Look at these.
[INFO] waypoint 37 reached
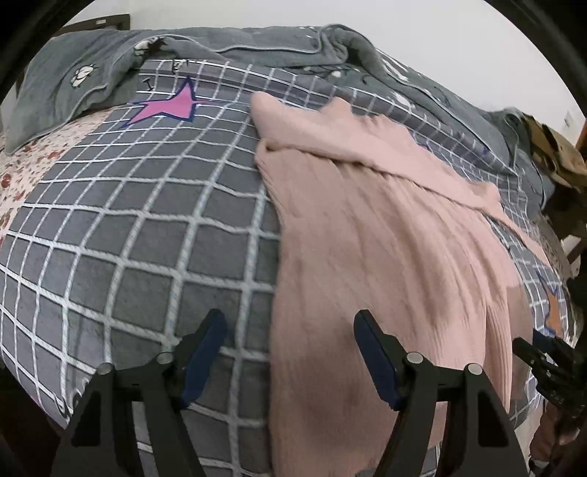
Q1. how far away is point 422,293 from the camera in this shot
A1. roughly 0.138m

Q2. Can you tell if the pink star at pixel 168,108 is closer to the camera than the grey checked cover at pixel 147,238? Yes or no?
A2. no

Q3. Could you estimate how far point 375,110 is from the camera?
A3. roughly 0.368m

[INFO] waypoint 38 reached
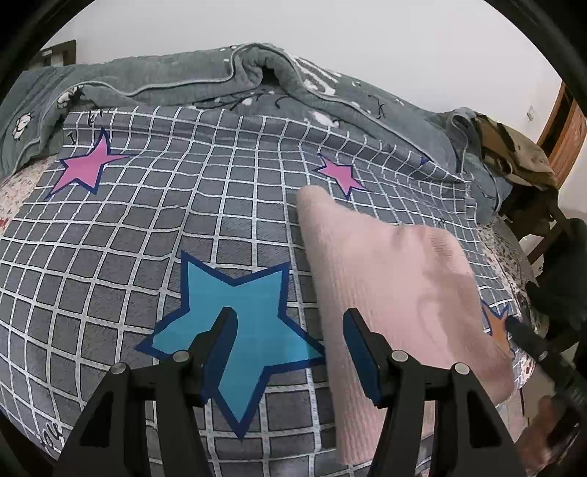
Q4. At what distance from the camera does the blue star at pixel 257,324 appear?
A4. roughly 0.189m

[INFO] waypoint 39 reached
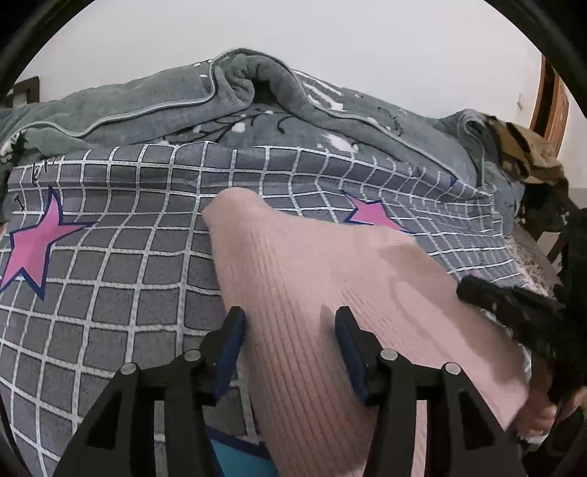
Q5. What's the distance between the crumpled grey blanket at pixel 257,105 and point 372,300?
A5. roughly 0.325m

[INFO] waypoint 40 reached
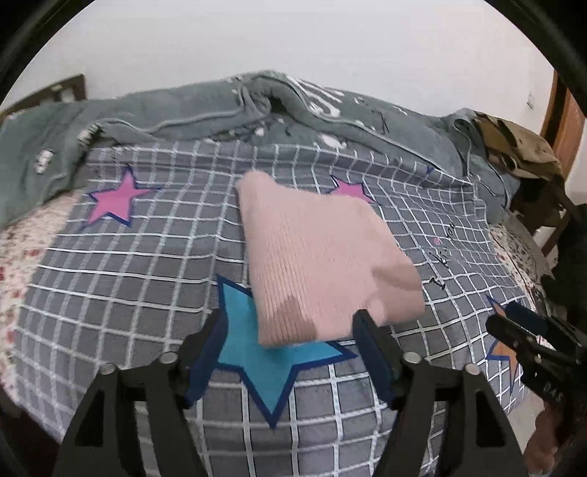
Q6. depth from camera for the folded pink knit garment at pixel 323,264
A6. roughly 0.234m

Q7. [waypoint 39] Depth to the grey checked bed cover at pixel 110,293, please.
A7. roughly 0.141m

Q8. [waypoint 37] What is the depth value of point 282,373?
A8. roughly 0.102m

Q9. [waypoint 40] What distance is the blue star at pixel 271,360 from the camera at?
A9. roughly 0.203m

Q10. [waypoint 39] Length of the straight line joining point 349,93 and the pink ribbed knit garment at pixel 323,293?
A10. roughly 0.498m

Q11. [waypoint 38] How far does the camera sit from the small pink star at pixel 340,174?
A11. roughly 0.411m

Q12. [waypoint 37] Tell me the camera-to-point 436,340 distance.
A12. roughly 0.122m

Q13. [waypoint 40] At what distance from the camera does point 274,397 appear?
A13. roughly 0.178m

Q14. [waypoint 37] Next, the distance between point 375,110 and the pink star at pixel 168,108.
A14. roughly 0.385m

